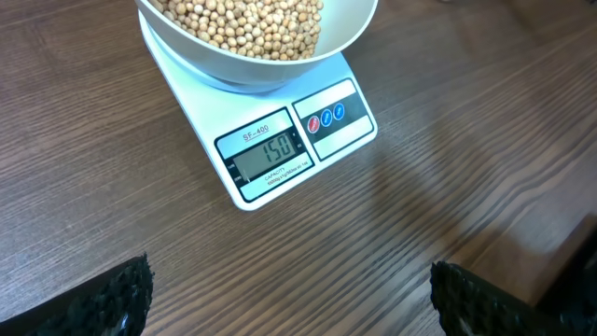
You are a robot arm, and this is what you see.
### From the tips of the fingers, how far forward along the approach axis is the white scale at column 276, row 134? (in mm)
164

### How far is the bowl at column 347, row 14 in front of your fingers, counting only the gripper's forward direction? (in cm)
18.1

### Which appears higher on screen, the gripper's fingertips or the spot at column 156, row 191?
the spot at column 156, row 191

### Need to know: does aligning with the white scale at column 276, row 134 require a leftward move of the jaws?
yes

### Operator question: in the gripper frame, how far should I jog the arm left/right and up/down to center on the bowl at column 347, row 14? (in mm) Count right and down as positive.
[36, -77]

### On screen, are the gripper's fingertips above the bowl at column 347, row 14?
no

